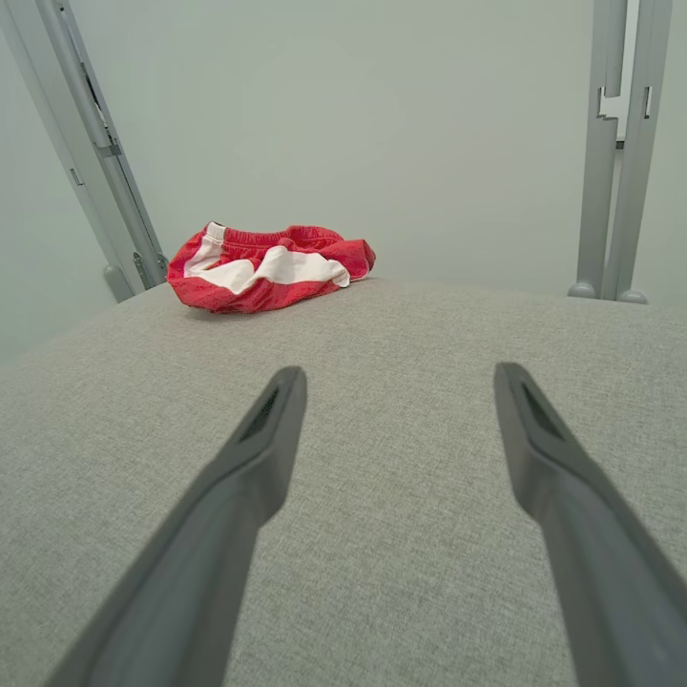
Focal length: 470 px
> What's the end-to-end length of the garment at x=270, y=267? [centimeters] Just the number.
20.6
